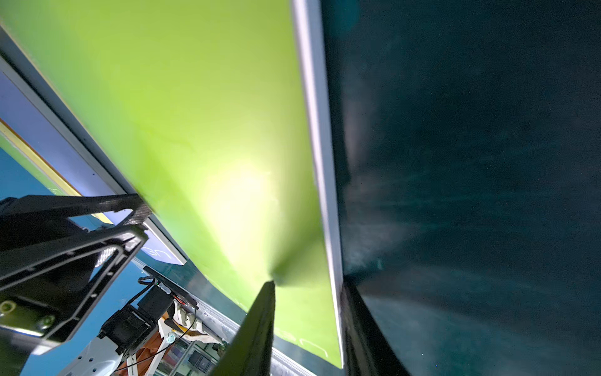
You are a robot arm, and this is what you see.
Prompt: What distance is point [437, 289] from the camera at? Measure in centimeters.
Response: 6.7

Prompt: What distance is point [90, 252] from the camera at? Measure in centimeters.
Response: 11.5

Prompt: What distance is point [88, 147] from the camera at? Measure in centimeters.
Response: 16.1

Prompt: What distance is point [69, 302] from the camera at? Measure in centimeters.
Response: 11.9

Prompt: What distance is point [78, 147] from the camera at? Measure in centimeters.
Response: 15.8

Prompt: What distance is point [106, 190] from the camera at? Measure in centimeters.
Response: 17.9

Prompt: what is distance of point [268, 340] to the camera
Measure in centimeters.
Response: 7.6

